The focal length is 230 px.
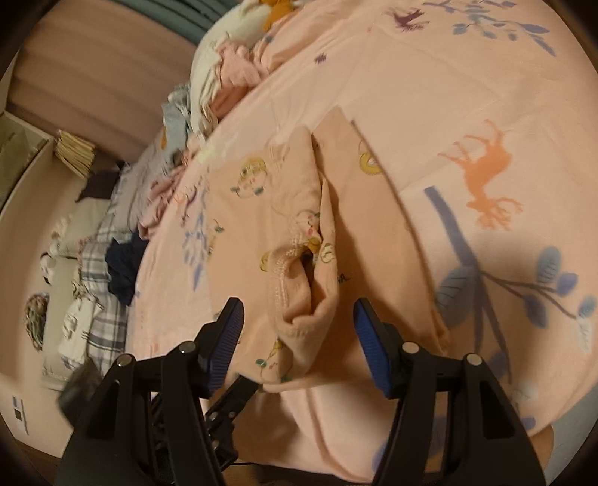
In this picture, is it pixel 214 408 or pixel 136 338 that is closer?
pixel 214 408

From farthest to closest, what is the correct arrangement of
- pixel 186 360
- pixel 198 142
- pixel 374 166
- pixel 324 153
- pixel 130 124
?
pixel 130 124 > pixel 198 142 > pixel 324 153 > pixel 374 166 > pixel 186 360

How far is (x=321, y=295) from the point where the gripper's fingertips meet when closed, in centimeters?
1.3

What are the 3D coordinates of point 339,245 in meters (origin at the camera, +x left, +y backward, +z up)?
(-0.027, -0.158, 0.000)

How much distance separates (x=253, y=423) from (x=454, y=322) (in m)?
0.19

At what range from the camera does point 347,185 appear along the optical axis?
0.559 feet

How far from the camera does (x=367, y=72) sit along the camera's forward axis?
0.22 m

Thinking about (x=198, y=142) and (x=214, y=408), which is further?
(x=198, y=142)

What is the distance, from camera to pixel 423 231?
13.2 cm

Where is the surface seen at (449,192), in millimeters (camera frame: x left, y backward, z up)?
(-99, -126, 34)

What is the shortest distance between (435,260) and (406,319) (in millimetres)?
40

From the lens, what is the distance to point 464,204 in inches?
4.58

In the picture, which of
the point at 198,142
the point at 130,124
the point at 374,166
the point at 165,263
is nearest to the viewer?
the point at 374,166

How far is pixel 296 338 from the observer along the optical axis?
4.54 inches

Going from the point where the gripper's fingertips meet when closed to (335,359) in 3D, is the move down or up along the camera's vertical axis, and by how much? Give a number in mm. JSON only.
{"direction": "down", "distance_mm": 38}

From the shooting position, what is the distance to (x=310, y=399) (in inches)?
5.59

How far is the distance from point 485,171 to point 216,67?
0.56m

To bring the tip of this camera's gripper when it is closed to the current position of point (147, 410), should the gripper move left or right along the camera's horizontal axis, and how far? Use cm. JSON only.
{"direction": "left", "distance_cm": 5.4}

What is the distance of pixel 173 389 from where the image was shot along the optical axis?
52 millimetres

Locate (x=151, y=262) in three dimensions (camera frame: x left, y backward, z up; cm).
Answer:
(43.9, -57.4, -5.4)

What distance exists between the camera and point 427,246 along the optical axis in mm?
128

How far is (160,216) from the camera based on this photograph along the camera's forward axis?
2.023ft

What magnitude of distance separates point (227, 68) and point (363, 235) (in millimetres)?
502

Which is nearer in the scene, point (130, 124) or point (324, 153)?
point (324, 153)

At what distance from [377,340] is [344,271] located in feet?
0.24

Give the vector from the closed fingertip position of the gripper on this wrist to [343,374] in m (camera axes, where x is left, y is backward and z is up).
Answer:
(-0.027, -0.002, -0.049)

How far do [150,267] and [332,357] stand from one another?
62.2 cm
